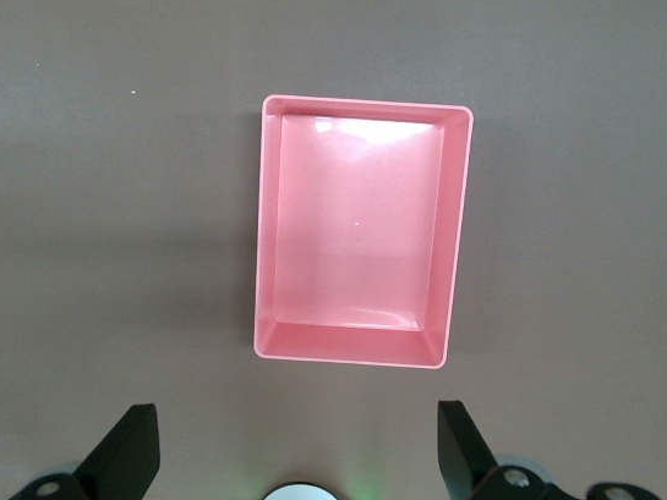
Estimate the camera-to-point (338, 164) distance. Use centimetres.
That's 64.4 cm.
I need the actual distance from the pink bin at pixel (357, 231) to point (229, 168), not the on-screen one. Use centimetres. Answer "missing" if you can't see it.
My estimate is 19.8 cm.
